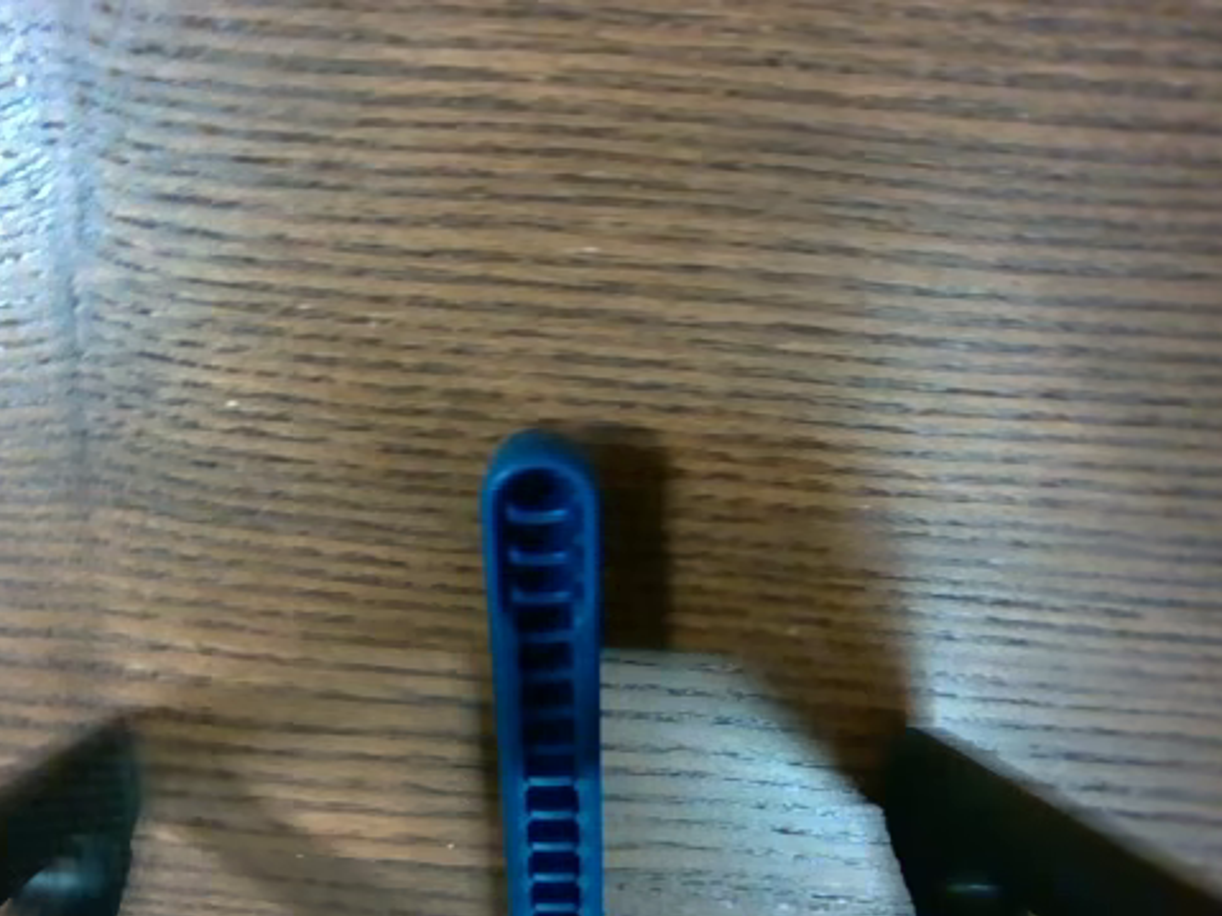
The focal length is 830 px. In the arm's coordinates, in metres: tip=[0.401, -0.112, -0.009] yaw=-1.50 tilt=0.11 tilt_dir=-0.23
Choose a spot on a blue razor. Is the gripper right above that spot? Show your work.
Blue razor: at (544, 600)
Going straight down, the gripper lands at: (528, 760)
Gap right in the picture ≈ 0.001 m
Gap up in the picture ≈ 0.026 m
Picture right, in the arm's axes = (cos(yaw), sin(yaw)) = (cos(-1.50), sin(-1.50)) = (0.071, -0.997)
Picture up, in the arm's axes = (-sin(yaw), cos(yaw)) = (0.997, 0.071)
Move = gap right × picture right + gap up × picture up = 0.001 × (0.071, -0.997) + 0.026 × (0.997, 0.071) = (0.026, 0.001) m
Target = tip + move = (0.401, -0.112) + (0.026, 0.001) = (0.427, -0.111) m
Length of the move = √(0.026² + 0.001²) = 0.026 m
Lined up (within 0.02 m)? 0.026 ≥ 0.02, so no
